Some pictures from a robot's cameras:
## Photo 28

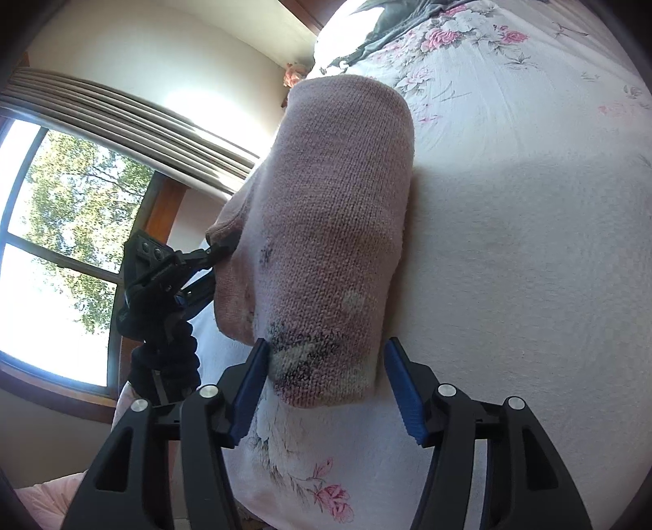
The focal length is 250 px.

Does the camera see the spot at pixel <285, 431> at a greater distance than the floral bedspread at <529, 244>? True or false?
true

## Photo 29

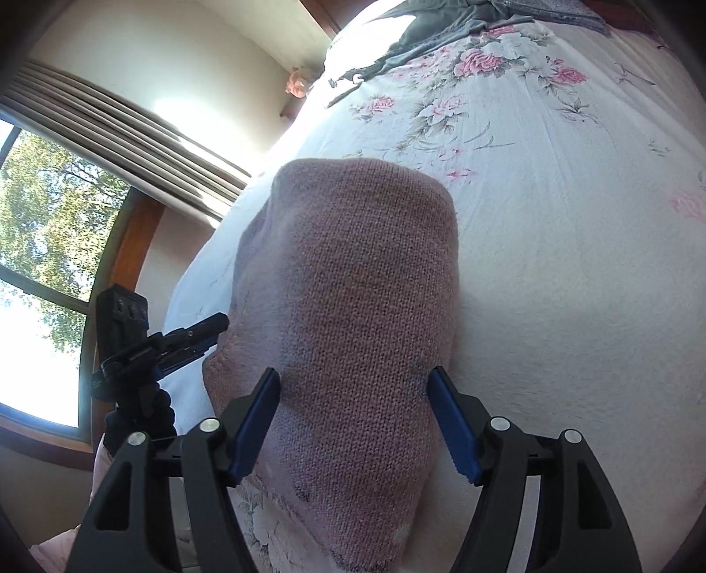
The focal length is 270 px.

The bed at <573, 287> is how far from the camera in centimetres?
14.1 centimeters

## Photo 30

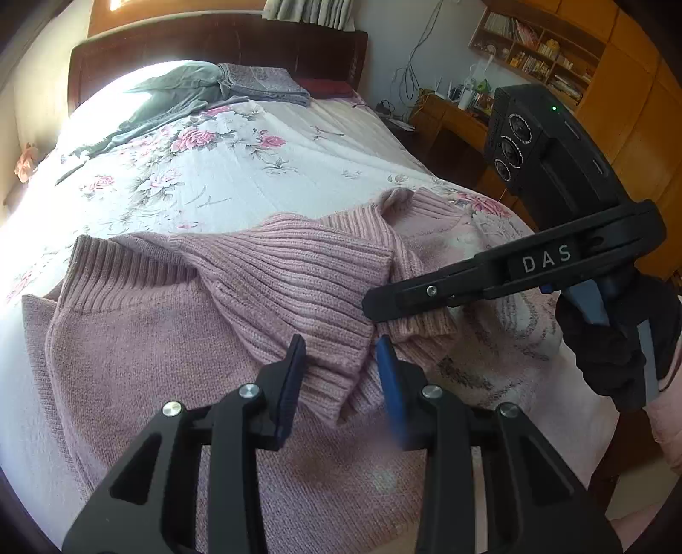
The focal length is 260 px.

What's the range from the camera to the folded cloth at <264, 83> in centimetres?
95.2 centimeters

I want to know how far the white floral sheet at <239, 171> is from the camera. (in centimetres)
51.4 centimeters

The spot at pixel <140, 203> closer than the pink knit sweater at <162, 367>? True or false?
false

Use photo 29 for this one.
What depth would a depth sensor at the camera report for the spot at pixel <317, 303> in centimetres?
11.6 centimeters

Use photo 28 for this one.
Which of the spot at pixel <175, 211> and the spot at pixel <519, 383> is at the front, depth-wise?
the spot at pixel <519, 383>

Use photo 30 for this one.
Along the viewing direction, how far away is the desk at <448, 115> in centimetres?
168.4 centimeters

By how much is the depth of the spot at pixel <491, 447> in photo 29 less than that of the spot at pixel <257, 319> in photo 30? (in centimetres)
7.5 centimeters

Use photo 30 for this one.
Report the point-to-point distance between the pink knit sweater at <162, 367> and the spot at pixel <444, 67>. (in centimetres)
262.5 centimeters

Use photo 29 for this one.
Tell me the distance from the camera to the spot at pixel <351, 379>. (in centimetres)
10.8 centimeters

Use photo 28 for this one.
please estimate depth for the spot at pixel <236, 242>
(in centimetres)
23.6 centimeters

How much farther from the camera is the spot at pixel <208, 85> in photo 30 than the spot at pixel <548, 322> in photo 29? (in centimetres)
56.1 centimeters

